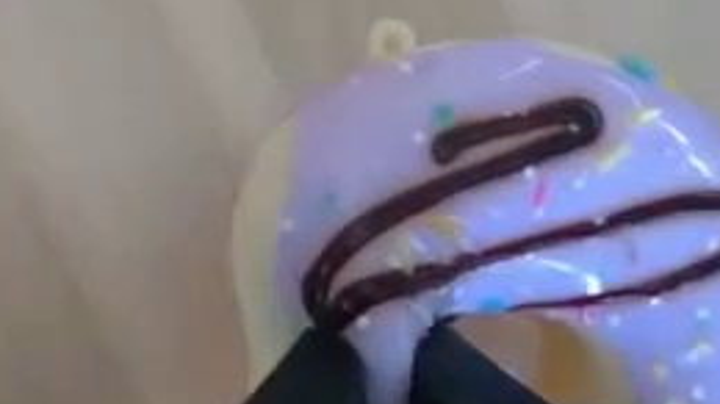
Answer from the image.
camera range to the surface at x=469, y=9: 6.9 inches
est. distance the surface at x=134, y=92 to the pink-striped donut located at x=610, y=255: 3.3 inches
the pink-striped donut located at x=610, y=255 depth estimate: 4.2 inches
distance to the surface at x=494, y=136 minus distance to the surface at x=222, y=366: -2.0 inches
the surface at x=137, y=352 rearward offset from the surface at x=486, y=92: 1.7 inches
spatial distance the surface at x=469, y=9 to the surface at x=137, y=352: 3.5 inches
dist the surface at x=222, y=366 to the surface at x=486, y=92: 2.9 inches
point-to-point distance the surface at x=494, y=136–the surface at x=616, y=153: 0.6 inches
